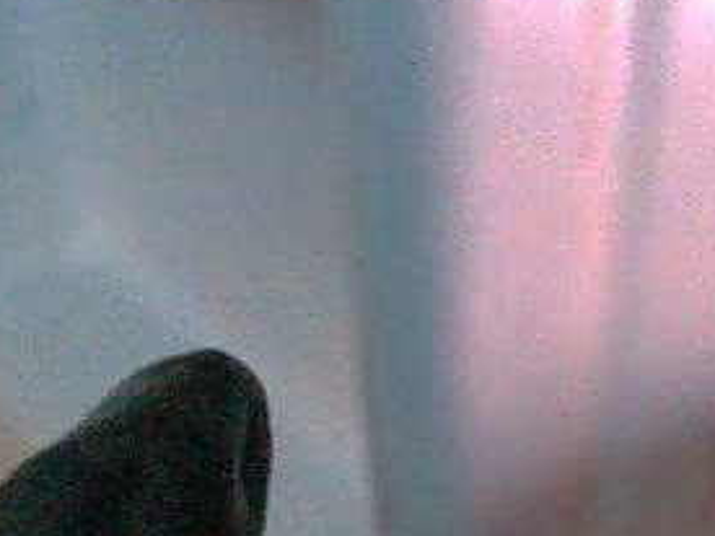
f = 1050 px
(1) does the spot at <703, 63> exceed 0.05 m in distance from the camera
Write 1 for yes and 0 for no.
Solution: 1
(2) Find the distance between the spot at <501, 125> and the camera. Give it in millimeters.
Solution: roughly 69 mm
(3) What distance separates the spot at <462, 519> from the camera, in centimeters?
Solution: roughly 8 cm
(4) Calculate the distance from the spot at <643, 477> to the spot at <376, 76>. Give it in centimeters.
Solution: roughly 4 cm
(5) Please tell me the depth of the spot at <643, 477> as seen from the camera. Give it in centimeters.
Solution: roughly 9 cm
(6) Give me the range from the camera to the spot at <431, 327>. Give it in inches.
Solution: roughly 3 in
